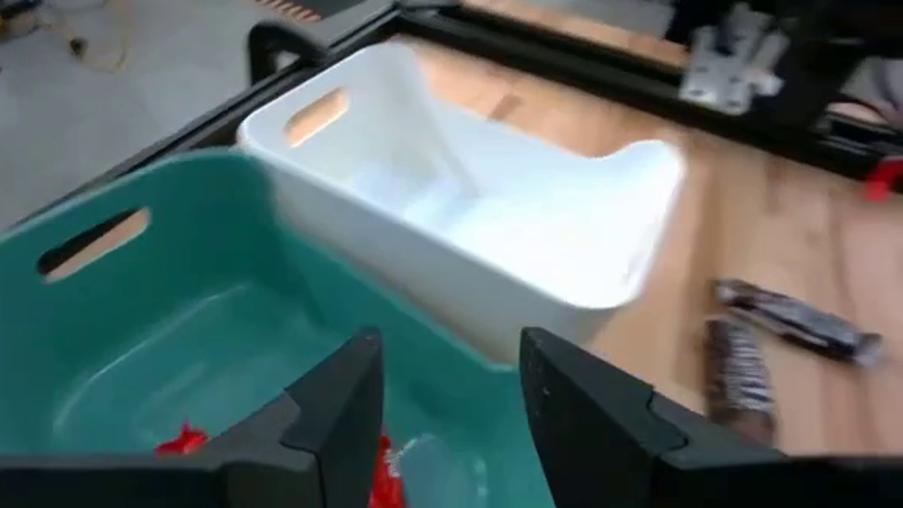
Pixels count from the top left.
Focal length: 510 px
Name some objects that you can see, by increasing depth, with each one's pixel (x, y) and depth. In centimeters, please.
1. brown snack bar: [738, 383], 24.8 cm
2. brown snack bar: [791, 319], 28.2 cm
3. white plastic bin: [492, 228], 32.2 cm

